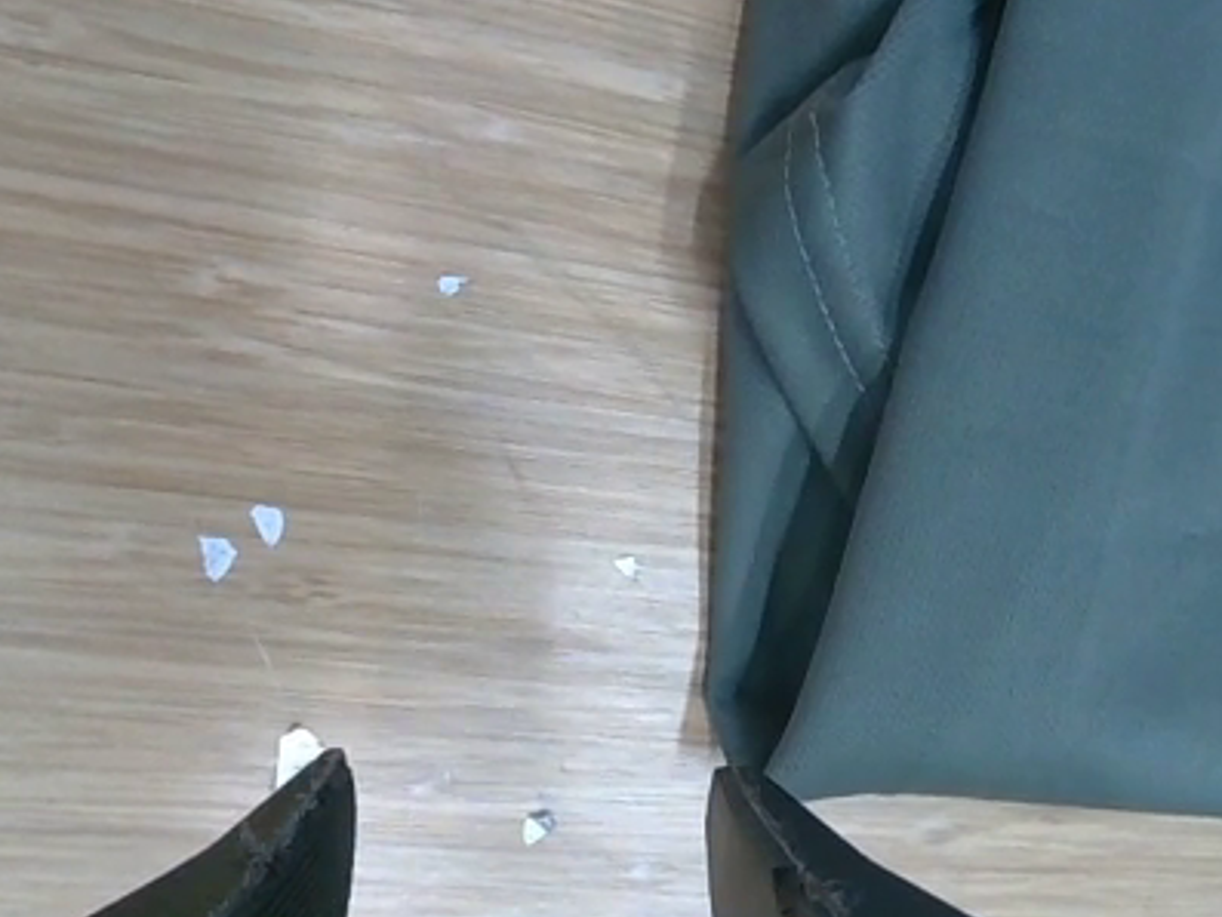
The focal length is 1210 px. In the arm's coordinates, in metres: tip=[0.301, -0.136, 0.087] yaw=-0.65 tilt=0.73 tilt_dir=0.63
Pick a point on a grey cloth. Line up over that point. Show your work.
Grey cloth: pixel (1134, 496)
Spot straight below the gripper: (436, 669)
Gap right in the image ~ 0.118 m
Gap up in the image ~ 0.032 m
Image right, in the arm's axes = (cos(yaw), sin(yaw)) = (cos(-0.65), sin(-0.65)) = (0.796, -0.605)
Image up, in the arm's axes = (-sin(yaw), cos(yaw)) = (0.605, 0.796)
Move = gap right * image right + gap up * image up = 0.118 * (0.796, -0.605) + 0.032 * (0.605, 0.796) = (0.113, -0.046) m
Goal = tip + move = (0.301, -0.136) + (0.113, -0.046) = (0.414, -0.182) m
Length of the move = sqrt(0.113**2 + (-0.046)**2) = 0.122 m
Lined up already (within 0.02 m)? 0.122 >= 0.02, so no
